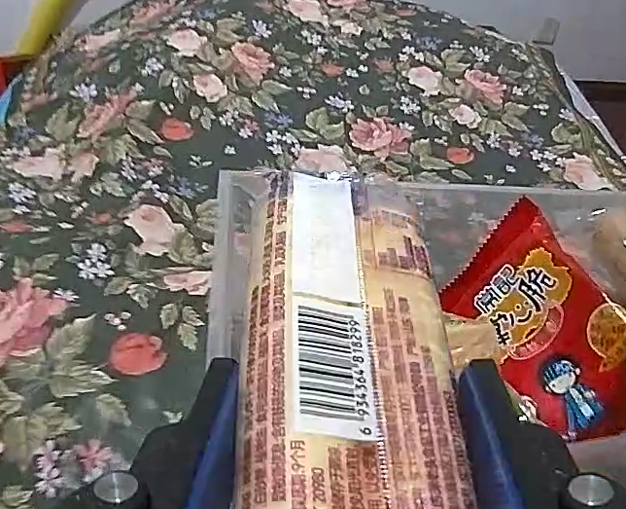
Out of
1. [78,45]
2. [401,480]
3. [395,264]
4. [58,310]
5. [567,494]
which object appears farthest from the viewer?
[78,45]

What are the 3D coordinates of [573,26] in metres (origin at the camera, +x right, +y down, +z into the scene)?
(0.826, -0.723, 1.680)

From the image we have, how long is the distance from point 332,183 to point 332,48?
1.721 feet

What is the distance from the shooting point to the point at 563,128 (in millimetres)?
581

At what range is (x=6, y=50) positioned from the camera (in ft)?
4.317

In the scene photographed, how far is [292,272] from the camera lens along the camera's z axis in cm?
12.1

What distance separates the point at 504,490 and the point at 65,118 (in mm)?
526

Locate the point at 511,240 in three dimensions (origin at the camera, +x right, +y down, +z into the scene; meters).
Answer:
(0.096, -0.006, 0.278)

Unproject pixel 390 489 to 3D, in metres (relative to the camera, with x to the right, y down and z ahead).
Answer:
(0.012, 0.038, 0.091)

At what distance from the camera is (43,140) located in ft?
1.624

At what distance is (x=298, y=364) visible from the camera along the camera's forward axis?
104mm

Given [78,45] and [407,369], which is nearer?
[407,369]

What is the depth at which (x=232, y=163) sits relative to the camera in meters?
0.479

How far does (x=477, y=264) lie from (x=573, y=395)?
0.082m

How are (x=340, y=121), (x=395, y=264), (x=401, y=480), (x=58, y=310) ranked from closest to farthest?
(x=401, y=480) < (x=395, y=264) < (x=58, y=310) < (x=340, y=121)

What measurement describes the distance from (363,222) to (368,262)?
0.53 inches

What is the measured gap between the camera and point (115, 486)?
0.258 feet

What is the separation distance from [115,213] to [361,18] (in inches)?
16.96

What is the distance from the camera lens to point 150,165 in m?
0.446

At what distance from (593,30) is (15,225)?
73.87 inches

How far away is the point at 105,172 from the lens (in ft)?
1.408

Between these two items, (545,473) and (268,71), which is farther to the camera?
(268,71)

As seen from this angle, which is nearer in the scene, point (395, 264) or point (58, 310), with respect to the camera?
point (395, 264)
